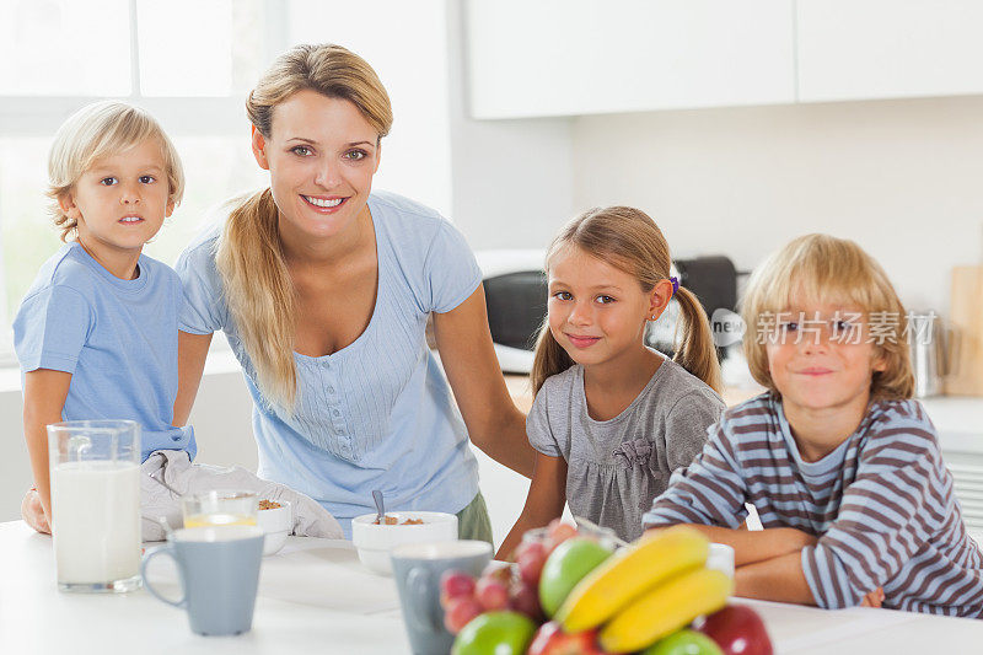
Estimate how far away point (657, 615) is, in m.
2.018
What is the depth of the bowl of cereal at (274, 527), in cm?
270.1
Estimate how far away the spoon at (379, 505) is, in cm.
274.3
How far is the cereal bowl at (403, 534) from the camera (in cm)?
258.2
